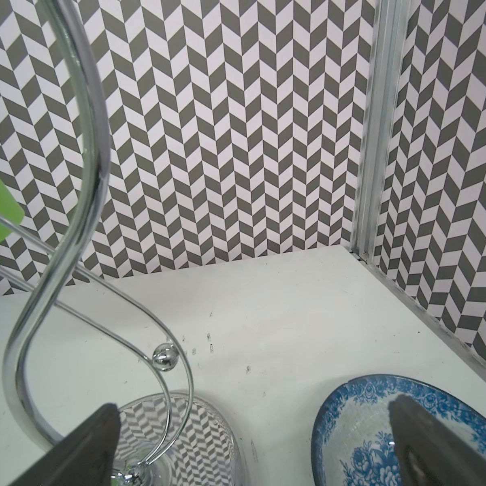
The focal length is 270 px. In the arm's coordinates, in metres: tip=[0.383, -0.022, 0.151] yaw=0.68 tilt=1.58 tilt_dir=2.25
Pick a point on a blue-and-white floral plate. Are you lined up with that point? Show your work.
Blue-and-white floral plate: at (355, 420)
Spot straight below the gripper: below the image
Gap right in the image ≈ 0.084 m
Gap up in the image ≈ 0.082 m
Image right, in the arm's axes = (cos(yaw), sin(yaw)) = (cos(0.68), sin(0.68)) = (0.778, 0.629)
Image up, in the arm's axes = (-sin(yaw), cos(yaw)) = (-0.629, 0.778)
Move = gap right × image right + gap up × image up = 0.084 × (0.778, 0.629) + 0.082 × (-0.629, 0.778) = (0.014, 0.117) m
Target = tip + move = (0.383, -0.022) + (0.014, 0.117) = (0.397, 0.095) m
Length of the move = √(0.014² + 0.117²) = 0.118 m
Lined up (within 0.02 m)? 0.118 ≥ 0.02, so no
